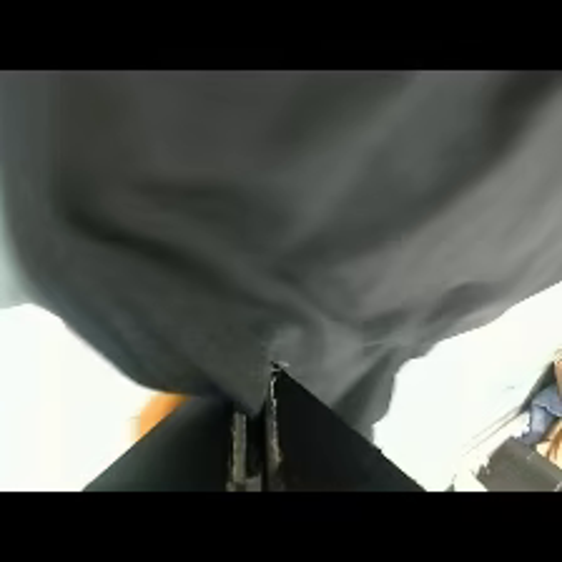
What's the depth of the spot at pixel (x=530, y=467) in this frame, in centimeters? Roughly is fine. 68 centimeters
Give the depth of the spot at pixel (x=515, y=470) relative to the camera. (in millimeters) 685 millimeters
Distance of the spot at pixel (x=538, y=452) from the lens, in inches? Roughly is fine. 27 inches
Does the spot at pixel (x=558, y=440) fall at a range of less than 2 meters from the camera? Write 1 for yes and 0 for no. 1
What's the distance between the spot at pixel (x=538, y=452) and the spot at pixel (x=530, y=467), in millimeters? 29 millimeters
